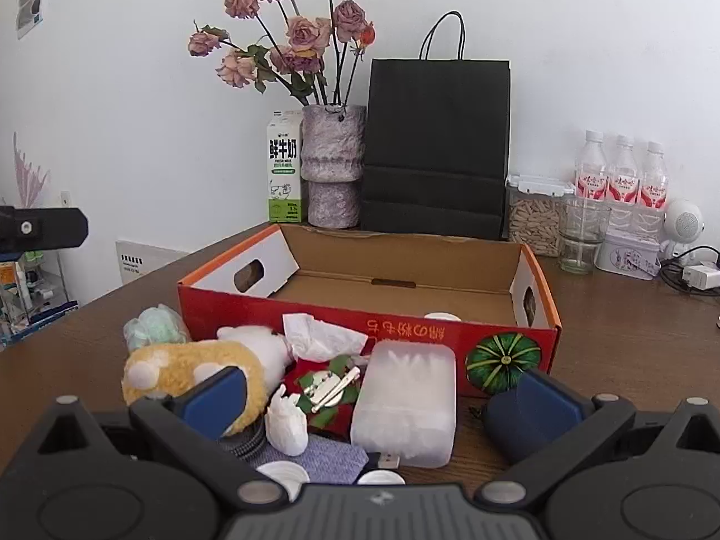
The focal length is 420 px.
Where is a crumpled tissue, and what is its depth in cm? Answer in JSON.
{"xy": [322, 338], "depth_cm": 30.8}
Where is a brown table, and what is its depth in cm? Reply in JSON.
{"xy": [633, 360], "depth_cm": 37.2}
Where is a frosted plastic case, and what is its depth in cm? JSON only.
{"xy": [408, 398], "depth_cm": 25.6}
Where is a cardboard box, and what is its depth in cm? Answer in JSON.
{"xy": [377, 282], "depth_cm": 55.2}
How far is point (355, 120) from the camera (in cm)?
73.5
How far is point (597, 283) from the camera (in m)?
0.57
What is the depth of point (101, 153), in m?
1.16
